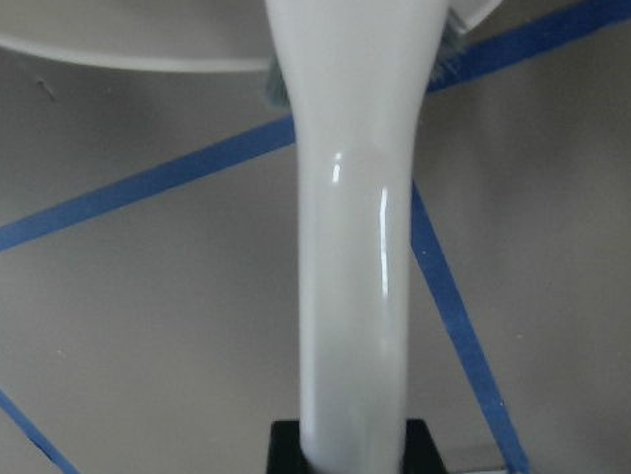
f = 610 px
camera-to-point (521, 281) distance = 9 inches
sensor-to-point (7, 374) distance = 12 inches
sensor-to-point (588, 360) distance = 10 inches
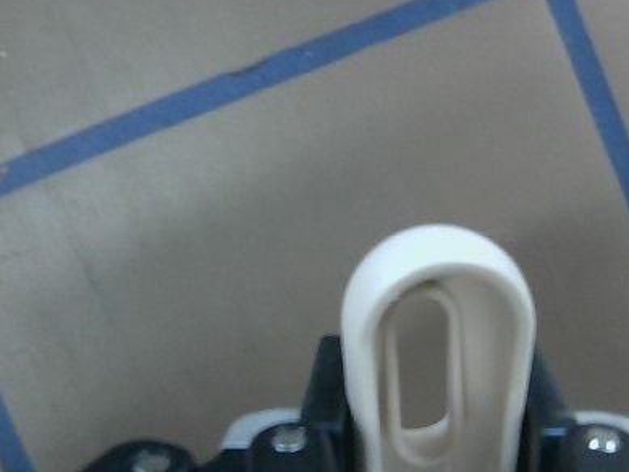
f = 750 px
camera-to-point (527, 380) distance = 5 inches
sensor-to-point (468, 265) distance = 5 inches
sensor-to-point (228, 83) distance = 10 inches
